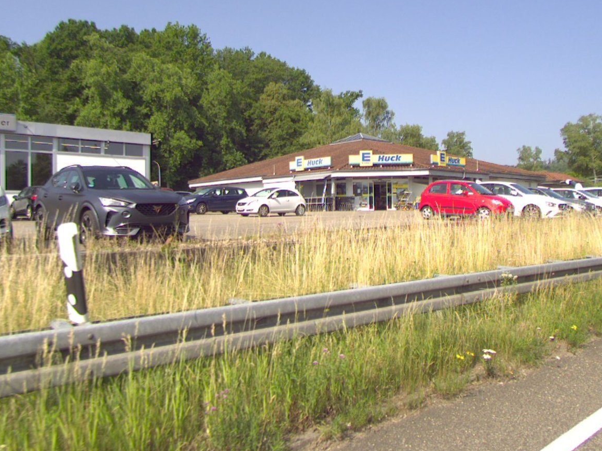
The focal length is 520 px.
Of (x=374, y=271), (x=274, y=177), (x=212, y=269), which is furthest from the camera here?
(x=274, y=177)

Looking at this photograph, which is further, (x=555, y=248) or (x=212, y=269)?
(x=555, y=248)

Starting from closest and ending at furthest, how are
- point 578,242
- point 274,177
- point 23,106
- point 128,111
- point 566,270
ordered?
point 566,270 → point 578,242 → point 274,177 → point 23,106 → point 128,111

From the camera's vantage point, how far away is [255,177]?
4863 cm

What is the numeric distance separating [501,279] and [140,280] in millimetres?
4029

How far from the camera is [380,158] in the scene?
3911 cm

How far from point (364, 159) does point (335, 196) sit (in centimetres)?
348

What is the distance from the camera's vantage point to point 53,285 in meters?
5.18

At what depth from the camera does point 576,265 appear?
689 cm

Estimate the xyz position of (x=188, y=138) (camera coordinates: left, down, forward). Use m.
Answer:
(16.56, -12.28, 74.60)

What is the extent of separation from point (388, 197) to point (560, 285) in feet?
116

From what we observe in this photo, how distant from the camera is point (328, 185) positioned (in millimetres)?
42986

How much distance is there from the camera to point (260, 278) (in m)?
6.87

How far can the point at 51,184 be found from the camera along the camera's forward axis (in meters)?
10.6

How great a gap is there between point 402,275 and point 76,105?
7633 cm

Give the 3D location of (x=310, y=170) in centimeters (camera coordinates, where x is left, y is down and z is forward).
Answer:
(-71, -423, 4107)

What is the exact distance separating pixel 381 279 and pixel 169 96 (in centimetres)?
6958

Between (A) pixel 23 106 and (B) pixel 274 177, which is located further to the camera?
(A) pixel 23 106

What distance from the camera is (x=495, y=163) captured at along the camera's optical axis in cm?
5465

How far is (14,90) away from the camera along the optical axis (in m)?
69.2

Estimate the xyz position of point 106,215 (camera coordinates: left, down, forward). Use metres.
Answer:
(3.24, -0.16, 8.45)

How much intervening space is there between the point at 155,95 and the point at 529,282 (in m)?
76.5

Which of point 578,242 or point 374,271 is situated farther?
point 578,242
